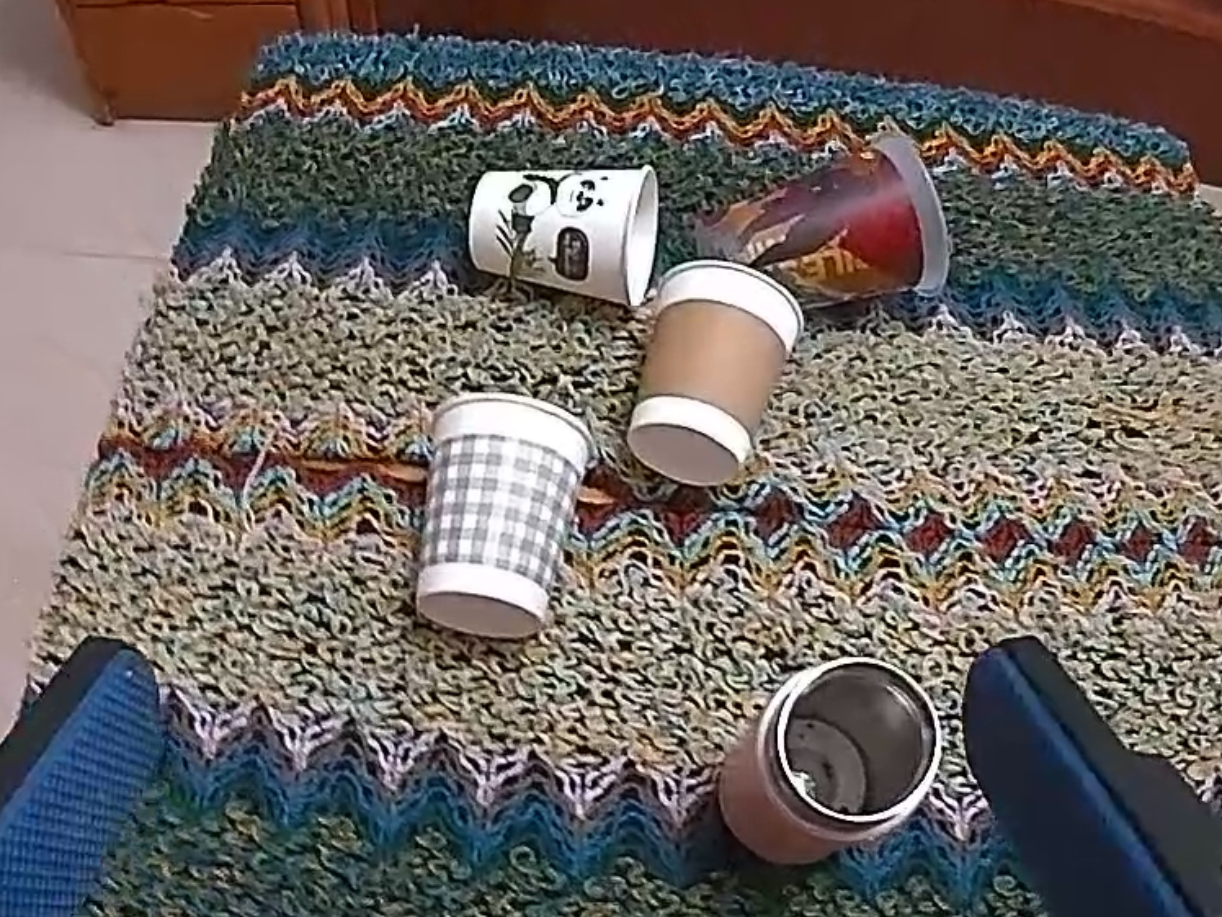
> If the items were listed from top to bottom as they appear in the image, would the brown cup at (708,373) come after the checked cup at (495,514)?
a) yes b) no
b
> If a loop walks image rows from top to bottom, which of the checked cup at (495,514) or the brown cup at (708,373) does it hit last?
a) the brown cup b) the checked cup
b
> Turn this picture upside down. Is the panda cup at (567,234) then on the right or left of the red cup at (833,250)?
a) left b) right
b
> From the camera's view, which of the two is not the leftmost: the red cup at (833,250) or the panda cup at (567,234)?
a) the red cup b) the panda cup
a
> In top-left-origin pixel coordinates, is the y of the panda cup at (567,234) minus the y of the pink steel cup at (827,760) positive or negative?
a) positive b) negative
b
